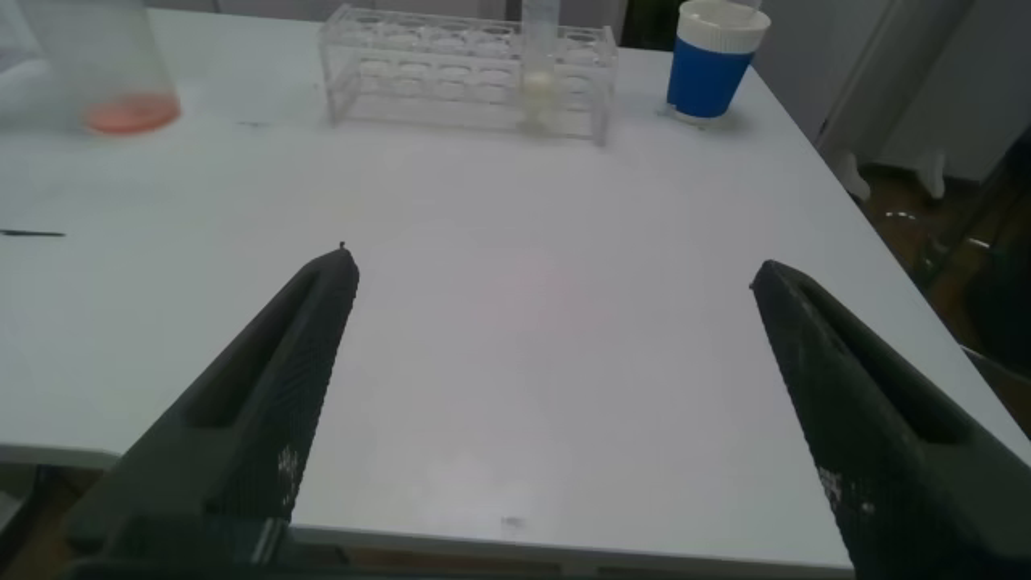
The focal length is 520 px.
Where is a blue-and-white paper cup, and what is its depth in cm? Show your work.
Pixel: (720, 29)
Endpoints: (673, 56), (746, 67)
Apparent size = sqrt((746 - 673)^2 + (67 - 56)^2) = 74 px
Actual size ≈ 6.3 cm
Depth = focal length * actual size / apparent size = 520 * 6.3 / 74 = 44.3 cm
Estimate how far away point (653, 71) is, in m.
0.58
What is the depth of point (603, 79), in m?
0.43
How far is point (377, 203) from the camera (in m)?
0.37
